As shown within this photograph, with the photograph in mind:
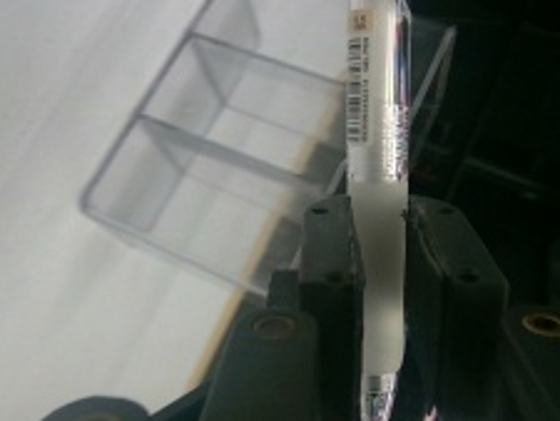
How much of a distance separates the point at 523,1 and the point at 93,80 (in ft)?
3.905

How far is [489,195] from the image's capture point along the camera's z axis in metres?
1.320

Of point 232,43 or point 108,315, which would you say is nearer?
point 232,43

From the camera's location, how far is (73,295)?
0.229m

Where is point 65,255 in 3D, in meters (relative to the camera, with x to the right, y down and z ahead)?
(-0.081, 0.017, 0.215)

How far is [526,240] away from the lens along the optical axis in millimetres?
1332

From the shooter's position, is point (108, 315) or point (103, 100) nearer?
point (103, 100)

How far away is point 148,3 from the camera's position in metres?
0.201

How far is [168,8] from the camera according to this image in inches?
8.38

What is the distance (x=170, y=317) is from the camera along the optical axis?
32.0 cm

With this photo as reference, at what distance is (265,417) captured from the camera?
55 mm

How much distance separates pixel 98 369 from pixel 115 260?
0.062 m

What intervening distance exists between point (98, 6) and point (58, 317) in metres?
0.122

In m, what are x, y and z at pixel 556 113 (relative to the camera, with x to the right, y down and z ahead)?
(0.630, -0.222, 1.177)

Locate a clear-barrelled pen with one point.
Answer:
(377, 163)

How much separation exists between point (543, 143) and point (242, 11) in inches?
46.00

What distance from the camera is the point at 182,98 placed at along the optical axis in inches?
8.55

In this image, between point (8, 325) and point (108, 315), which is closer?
point (8, 325)
